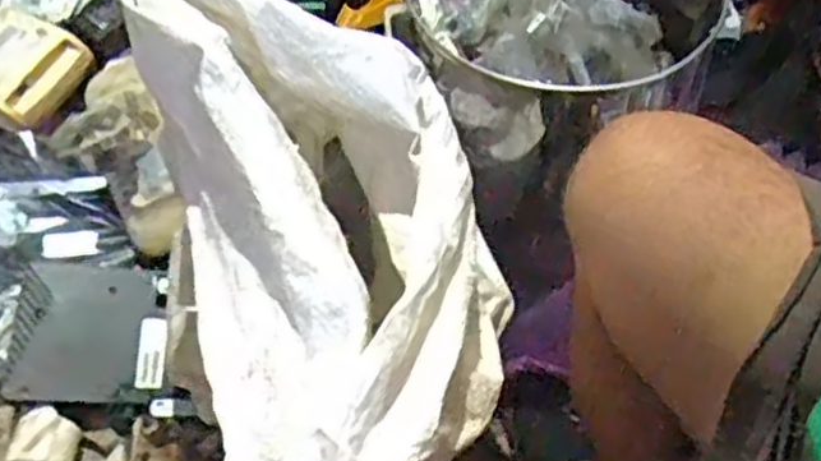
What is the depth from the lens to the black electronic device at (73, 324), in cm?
93.7
